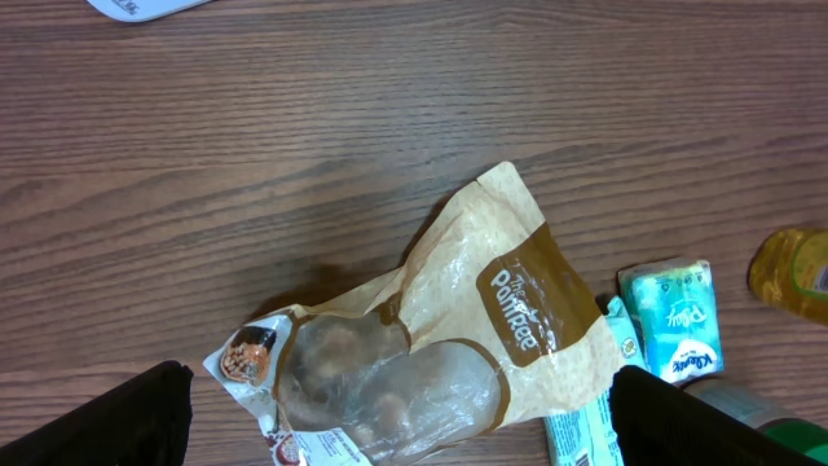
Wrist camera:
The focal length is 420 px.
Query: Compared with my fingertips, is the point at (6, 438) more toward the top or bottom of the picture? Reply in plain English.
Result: The point at (6, 438) is nearer the bottom of the picture than the fingertips.
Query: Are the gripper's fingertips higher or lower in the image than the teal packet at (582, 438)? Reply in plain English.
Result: In the image, the gripper's fingertips appear higher than the teal packet at (582, 438).
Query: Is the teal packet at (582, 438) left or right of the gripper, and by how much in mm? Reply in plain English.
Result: Maybe 111 millimetres right.
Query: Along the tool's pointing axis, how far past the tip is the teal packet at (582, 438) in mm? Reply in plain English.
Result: Around 118 millimetres forward.
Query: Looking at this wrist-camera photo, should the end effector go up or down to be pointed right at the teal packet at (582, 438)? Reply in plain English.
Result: Down.
